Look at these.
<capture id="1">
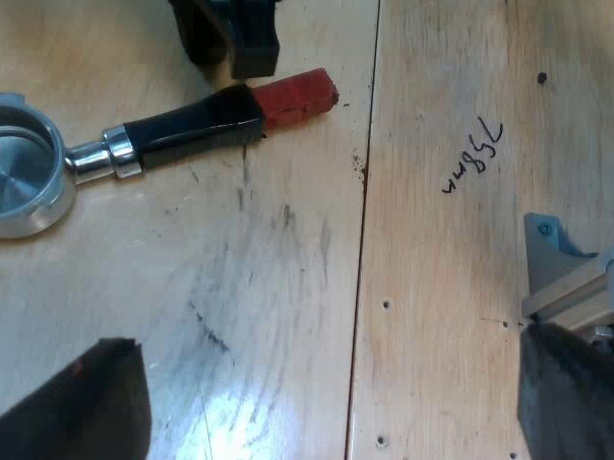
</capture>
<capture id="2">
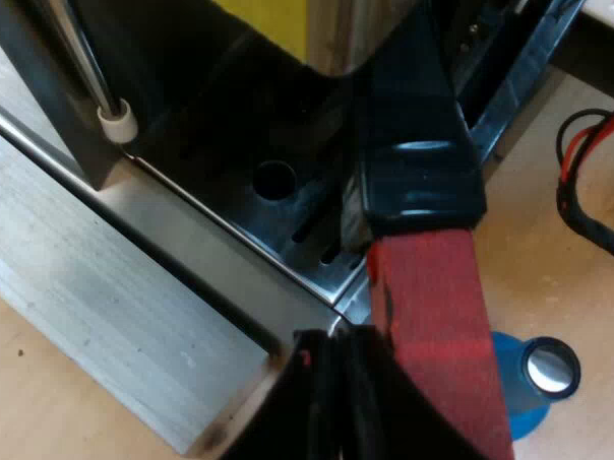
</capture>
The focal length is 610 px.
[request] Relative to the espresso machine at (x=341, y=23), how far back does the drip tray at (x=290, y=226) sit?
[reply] about 177 mm
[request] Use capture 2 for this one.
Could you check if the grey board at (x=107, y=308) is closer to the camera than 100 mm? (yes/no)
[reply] no
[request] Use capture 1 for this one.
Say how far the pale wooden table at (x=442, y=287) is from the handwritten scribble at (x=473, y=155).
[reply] about 93 mm
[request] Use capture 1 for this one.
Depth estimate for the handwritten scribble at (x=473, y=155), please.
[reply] about 383 mm
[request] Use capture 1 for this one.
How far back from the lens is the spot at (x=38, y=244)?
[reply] about 308 mm
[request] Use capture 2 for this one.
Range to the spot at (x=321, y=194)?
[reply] about 267 mm
